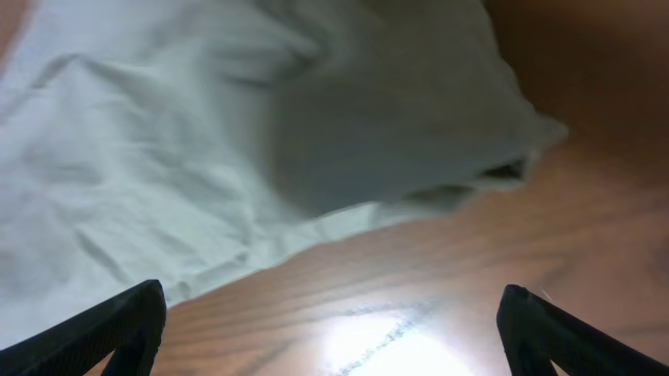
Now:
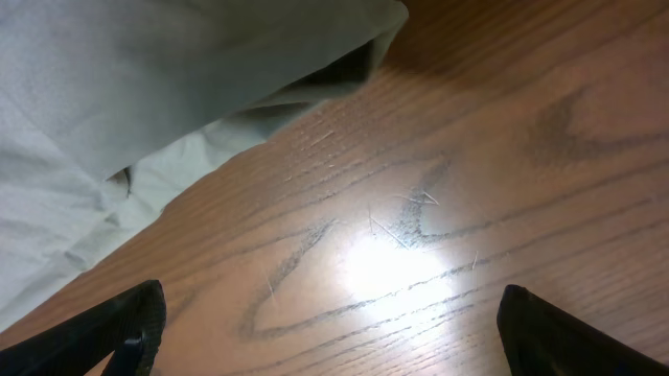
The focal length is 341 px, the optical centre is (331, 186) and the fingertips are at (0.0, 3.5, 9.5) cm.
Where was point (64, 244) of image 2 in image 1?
[198, 268]
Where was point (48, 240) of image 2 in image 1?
[191, 261]
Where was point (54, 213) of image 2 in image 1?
[208, 238]
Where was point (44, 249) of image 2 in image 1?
[184, 268]
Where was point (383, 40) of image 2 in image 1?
[535, 152]
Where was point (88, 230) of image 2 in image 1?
[225, 259]
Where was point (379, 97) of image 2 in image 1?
[514, 196]
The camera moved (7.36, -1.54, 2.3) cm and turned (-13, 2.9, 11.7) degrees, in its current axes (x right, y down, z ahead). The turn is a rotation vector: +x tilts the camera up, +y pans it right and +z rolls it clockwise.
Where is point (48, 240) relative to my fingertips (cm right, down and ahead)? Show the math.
In image 1: (191, 261)
Lens distortion: small
With the camera's turn undone = (191, 261) rotated by (13, -2.9, -11.7) degrees = (186, 212)
Shift in x = 186 − 48 = 138 px
Pixels from centre = 186 − 331 = -145 px
Depth = (focal length × move right − pixels from centre × move ahead) / shift = (341 × 7.36 − (-145) × 2.3) / 138 = (2509.76 − (-333.5)) / 138 = 2843.26 / 138 = 20.6 cm
Right of the camera ≈ -17.4 cm
Down from the camera ≈ 3.3 cm
From the fingertips = (right, down, depth) − fingertips = (-17.4, 3.3, 20.6) − (0.0, 3.5, 9.5) = (-17.4, -0.2, 11.1) cm
Between the fingers? no
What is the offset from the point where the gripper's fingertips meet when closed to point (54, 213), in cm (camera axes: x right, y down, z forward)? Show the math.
In image 1: (208, 238)
Lens distortion: small
With the camera's turn undone = (208, 238) rotated by (13, -2.9, -11.7) degrees = (196, 187)
Shift in x = 196 − 54 = 142 px
Pixels from centre = 196 − 331 = -135 px
Depth = (focal length × move right − pixels from centre × move ahead) / shift = (341 × 7.36 − (-135) × 2.3) / 142 = (2509.76 − (-310.5)) / 142 = 2820.26 / 142 = 19.9 cm
Right of the camera ≈ -16.4 cm
Down from the camera ≈ 1.6 cm
From the fingertips = (right, down, depth) − fingertips = (-16.4, 1.6, 19.9) − (0.0, 3.5, 9.5) = (-16.4, -1.9, 10.4) cm
Between the fingers? no
